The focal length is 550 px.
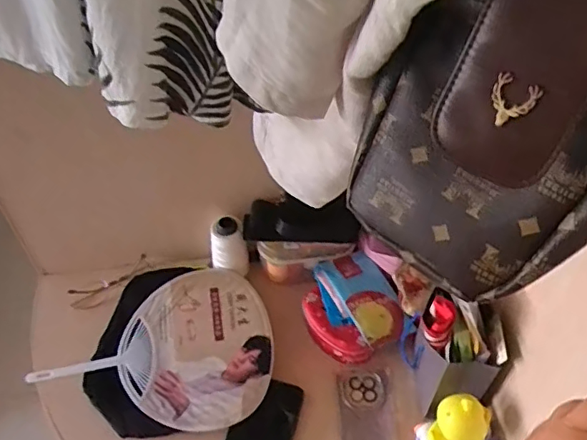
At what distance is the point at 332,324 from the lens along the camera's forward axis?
73.9 centimetres

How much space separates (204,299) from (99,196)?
1.062ft

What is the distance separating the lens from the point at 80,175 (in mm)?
915

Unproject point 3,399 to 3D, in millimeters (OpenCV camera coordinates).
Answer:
(-810, 503, 1530)

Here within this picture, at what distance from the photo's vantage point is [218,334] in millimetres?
739

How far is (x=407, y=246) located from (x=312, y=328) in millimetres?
445

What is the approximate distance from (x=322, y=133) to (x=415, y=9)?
0.18 m

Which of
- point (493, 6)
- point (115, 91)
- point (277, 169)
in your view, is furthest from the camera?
point (277, 169)

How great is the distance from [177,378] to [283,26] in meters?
0.53

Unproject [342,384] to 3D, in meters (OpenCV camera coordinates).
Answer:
(0.065, 0.219, 0.727)

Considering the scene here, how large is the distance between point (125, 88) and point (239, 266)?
1.475 feet

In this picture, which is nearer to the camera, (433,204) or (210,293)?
(433,204)

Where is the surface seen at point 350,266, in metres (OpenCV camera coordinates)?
(0.081, 0.067, 0.779)

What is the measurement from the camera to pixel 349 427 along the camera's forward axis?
27.31 inches

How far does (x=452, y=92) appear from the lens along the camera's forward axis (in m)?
0.26

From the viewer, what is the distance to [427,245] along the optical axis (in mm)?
313

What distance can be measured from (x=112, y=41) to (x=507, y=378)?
0.54 meters

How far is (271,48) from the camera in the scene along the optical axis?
0.32 meters

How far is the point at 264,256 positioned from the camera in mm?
788

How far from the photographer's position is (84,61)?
1.468ft

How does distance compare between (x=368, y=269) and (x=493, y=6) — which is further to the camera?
(x=368, y=269)

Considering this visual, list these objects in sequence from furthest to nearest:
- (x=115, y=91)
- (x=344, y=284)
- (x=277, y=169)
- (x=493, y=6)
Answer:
1. (x=344, y=284)
2. (x=277, y=169)
3. (x=115, y=91)
4. (x=493, y=6)
